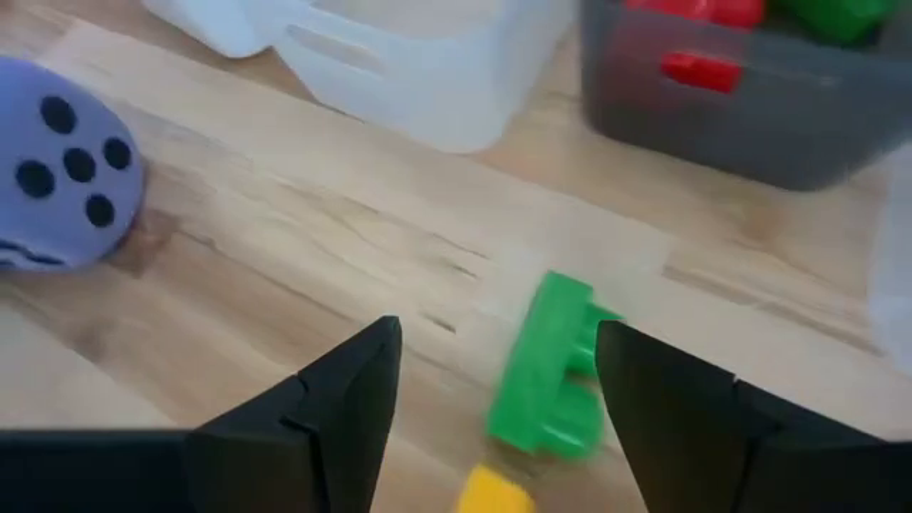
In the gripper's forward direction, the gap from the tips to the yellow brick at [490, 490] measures 2.0 cm.
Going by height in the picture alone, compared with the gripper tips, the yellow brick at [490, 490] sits lower.
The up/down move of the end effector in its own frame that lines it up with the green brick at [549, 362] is 3.6 cm down.
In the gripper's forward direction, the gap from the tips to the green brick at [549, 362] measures 4.5 cm.
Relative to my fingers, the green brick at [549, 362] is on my right.
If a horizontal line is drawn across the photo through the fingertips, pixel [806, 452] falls below it.
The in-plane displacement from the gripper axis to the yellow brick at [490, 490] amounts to 0.1 cm to the right and 7.0 cm down.
